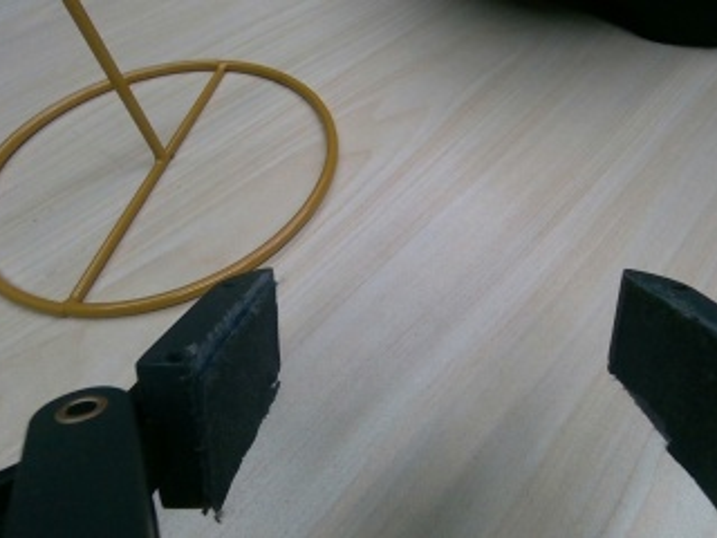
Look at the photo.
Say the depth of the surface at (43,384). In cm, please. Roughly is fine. 17 centimeters
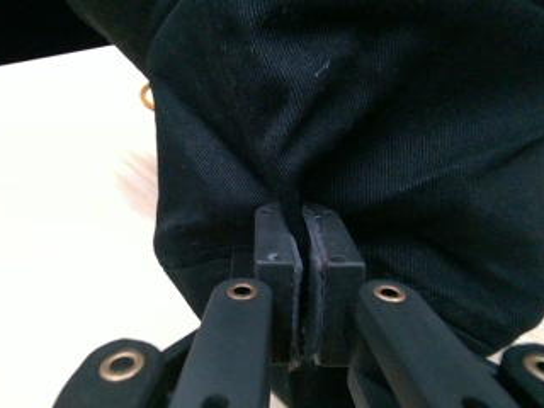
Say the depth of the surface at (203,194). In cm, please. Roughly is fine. 10 centimeters
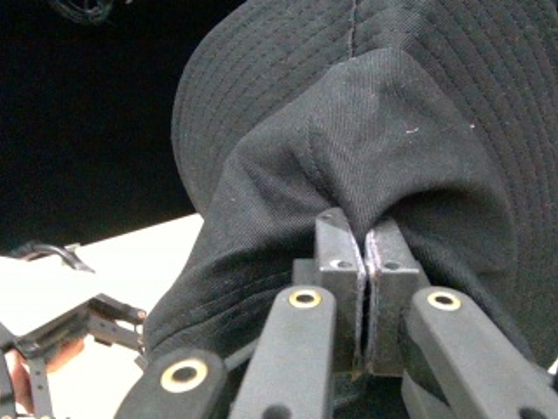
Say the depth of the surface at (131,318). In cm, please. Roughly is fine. 35 centimeters
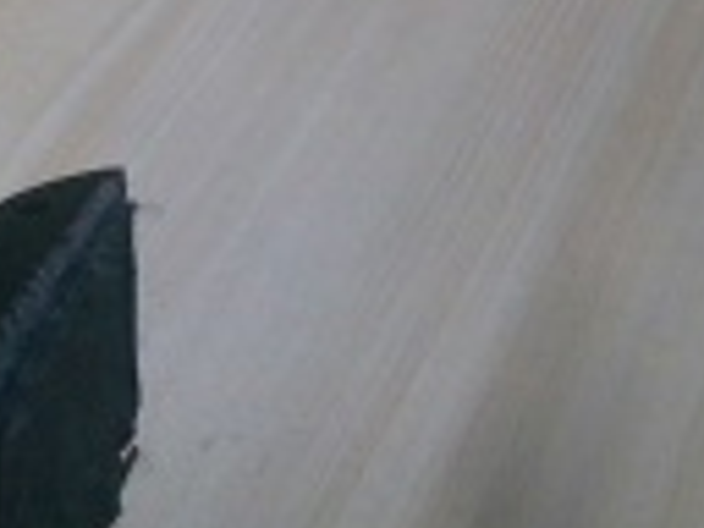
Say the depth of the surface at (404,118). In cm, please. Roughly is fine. 22 centimeters
